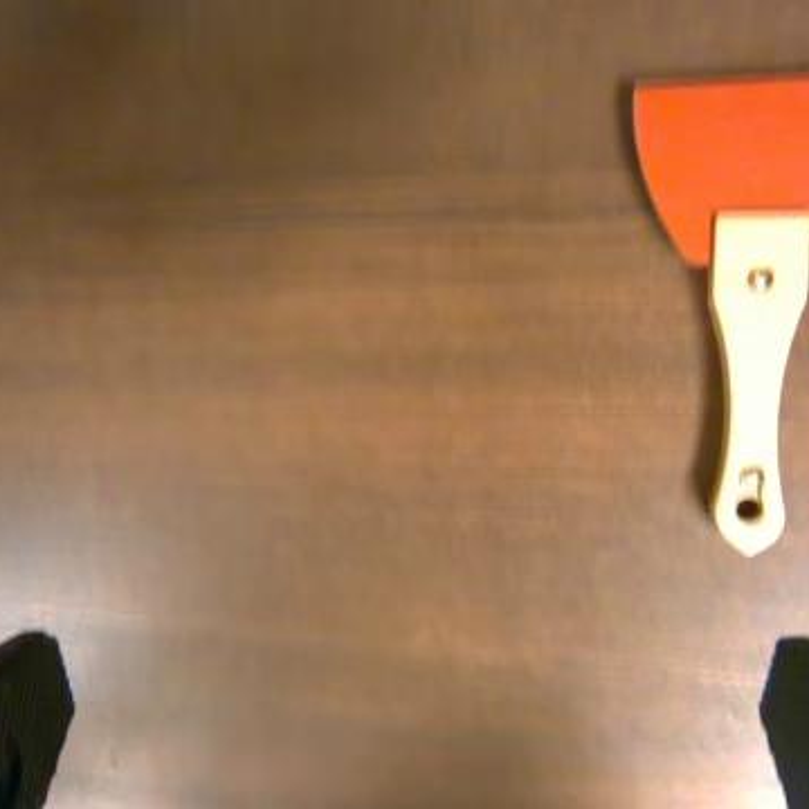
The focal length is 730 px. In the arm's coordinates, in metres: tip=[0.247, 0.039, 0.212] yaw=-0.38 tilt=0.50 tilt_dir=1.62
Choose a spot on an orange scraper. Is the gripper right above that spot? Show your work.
Orange scraper: at (767, 149)
Spot straight below the gripper: (528, 494)
Offset right in the picture ≈ 0.092 m
Offset up in the picture ≈ 0.137 m
Picture right, in the arm's axes = (cos(yaw), sin(yaw)) = (cos(-0.38), sin(-0.38)) = (0.929, -0.371)
Picture up, in the arm's axes = (-sin(yaw), cos(yaw)) = (0.371, 0.929)
Move = offset right × picture right + offset up × picture up = 0.092 × (0.929, -0.371) + 0.137 × (0.371, 0.929) = (0.136, 0.093) m
New position = tip + move = (0.247, 0.039) + (0.136, 0.093) = (0.383, 0.132) m
Length of the move = √(0.136² + 0.093²) = 0.165 m
Lined up (within 0.02 m)? 0.165 ≥ 0.02, so no
